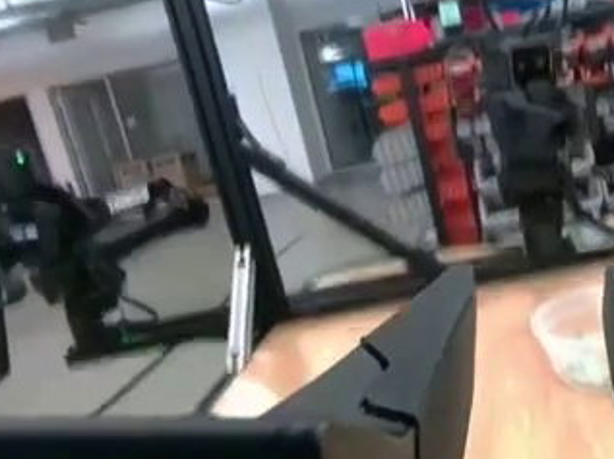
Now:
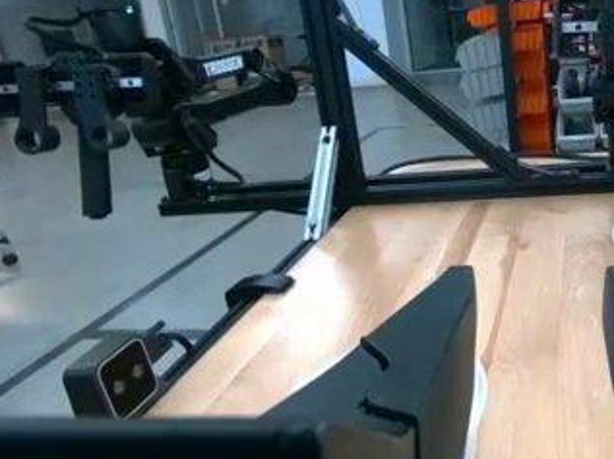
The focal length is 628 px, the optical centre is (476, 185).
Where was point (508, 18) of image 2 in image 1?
[419, 110]
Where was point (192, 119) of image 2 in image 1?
[97, 261]
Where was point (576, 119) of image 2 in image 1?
[497, 200]
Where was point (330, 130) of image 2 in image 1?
[244, 252]
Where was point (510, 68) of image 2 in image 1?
[427, 158]
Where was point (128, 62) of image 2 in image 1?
[21, 211]
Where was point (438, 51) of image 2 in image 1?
[356, 147]
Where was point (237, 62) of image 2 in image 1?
[142, 195]
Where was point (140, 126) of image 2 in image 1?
[39, 276]
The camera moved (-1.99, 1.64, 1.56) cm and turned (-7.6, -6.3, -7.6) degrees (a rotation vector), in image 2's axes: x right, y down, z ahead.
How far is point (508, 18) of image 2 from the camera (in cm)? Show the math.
Same point in image 1: (419, 110)
Lens distortion: small
Without the rotation = (419, 110) rotated by (7.6, 6.3, 7.6) degrees = (504, 22)
Shift in x = 504 - 508 = -4 px, too small to triangulate
Depth by eye ~ 258.2 cm
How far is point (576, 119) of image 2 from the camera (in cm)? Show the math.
Same point in image 1: (497, 200)
Lens distortion: small
Without the rotation = (497, 200) rotated by (7.6, 6.3, 7.6) degrees = (570, 124)
Shift in x = 570 - 576 = -6 px, too small to triangulate
Depth by eye ~ 247.1 cm
